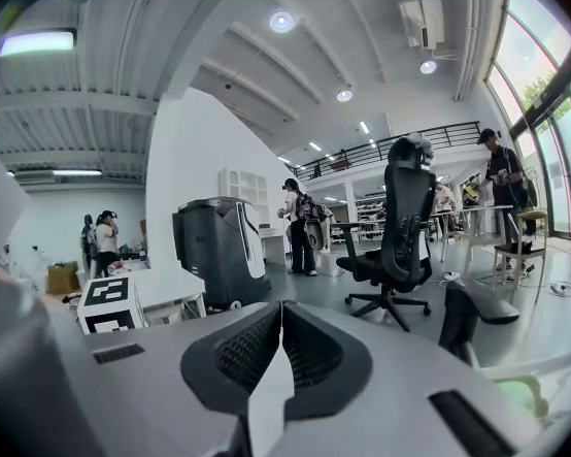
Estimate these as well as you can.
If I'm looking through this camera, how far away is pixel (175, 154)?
It's 1.31 m away.
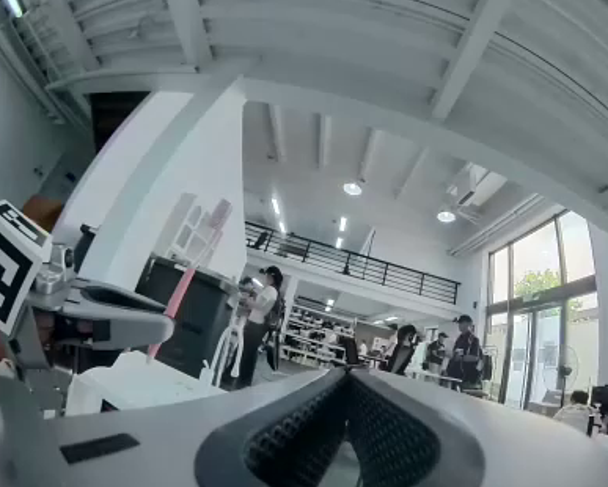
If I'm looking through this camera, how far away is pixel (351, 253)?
It's 7.06 m away.
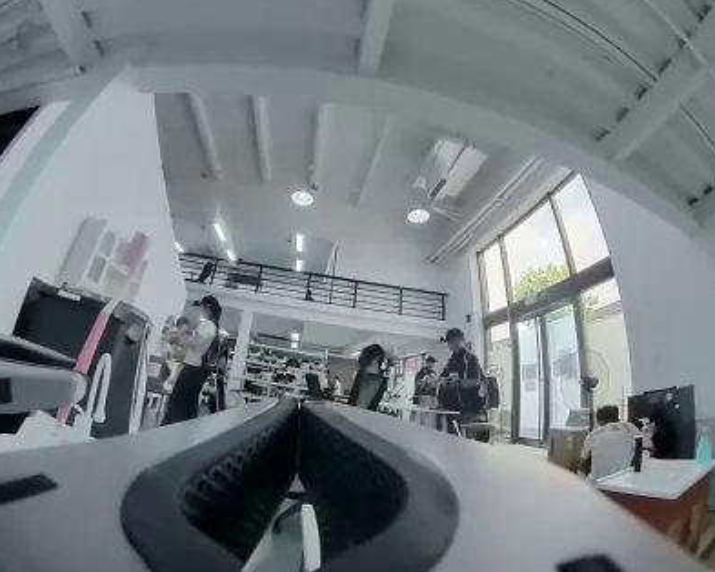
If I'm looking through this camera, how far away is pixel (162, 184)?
It's 2.96 m away.
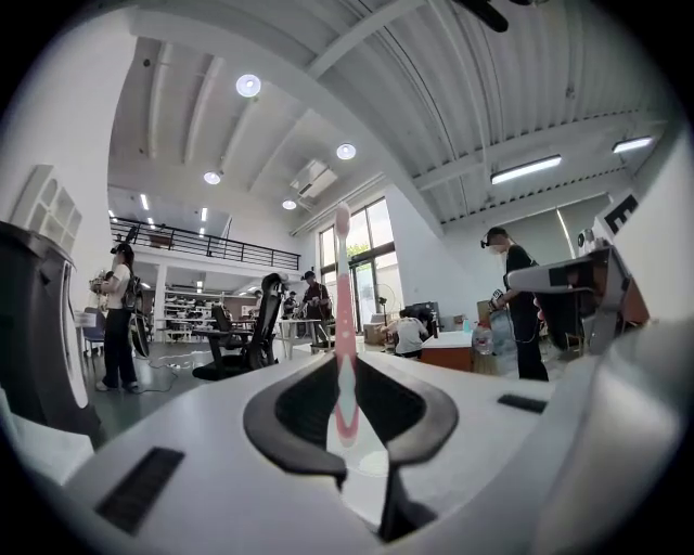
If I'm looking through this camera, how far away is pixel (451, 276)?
It's 3.30 m away.
